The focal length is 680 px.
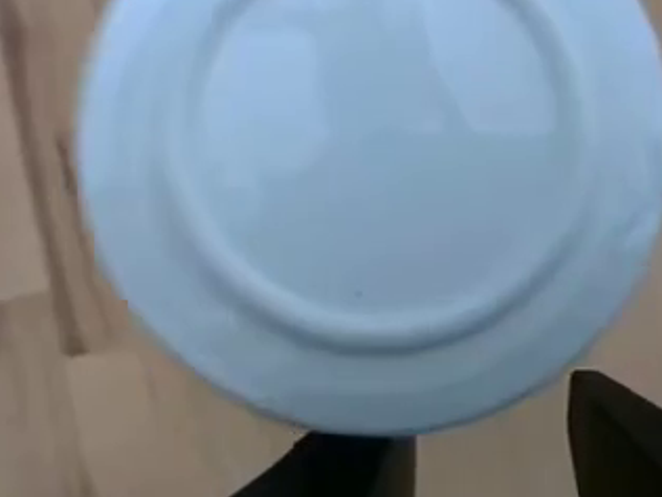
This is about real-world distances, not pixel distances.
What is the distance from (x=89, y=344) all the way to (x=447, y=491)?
0.171 m

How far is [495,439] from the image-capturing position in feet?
0.956

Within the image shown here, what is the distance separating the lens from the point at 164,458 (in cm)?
30.8

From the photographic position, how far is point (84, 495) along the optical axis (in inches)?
12.23

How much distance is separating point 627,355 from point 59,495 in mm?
255

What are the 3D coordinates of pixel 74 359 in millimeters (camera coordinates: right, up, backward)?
(-111, -49, -316)

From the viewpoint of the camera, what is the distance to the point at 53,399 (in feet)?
1.035

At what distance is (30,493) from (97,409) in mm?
46

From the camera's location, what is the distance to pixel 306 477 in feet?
0.226

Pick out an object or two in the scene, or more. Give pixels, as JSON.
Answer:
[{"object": "white lid", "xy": [378, 147]}, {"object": "wide lid", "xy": [325, 391]}]

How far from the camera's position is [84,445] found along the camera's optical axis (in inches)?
12.29

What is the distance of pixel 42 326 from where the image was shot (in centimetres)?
31.9

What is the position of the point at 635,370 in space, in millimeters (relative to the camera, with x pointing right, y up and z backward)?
(132, -53, -277)

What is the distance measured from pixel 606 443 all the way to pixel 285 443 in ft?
0.770

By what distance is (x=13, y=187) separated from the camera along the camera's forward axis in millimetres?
325
